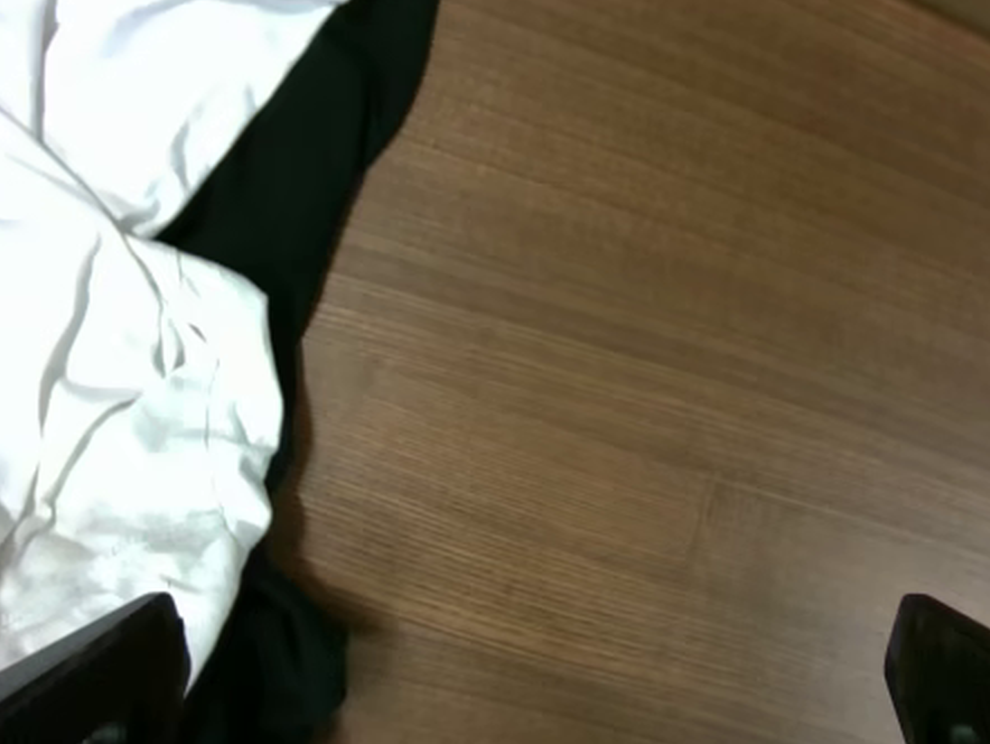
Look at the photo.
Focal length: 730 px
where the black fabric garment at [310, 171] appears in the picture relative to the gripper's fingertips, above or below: above
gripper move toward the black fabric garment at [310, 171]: 10.0 cm to the left, 1.3 cm up, 24.7 cm forward
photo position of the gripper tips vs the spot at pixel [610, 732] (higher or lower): higher
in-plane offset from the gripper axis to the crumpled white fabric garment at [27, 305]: 18.5 cm to the left, 2.0 cm down
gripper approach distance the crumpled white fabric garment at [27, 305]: 17.3 cm
